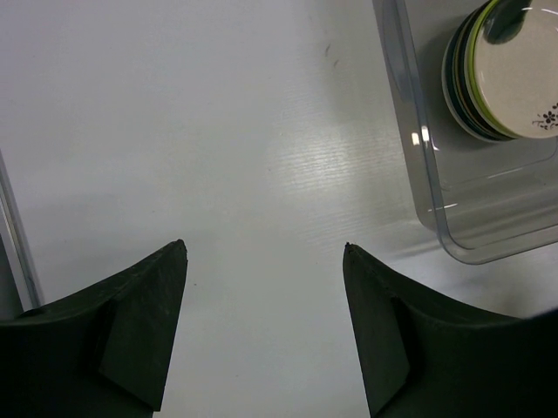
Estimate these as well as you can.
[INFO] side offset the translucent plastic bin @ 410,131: Right: 0.158 metres
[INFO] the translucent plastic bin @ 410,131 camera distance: 0.397 metres
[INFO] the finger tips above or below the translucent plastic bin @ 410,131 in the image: Below
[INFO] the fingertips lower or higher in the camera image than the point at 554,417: Higher
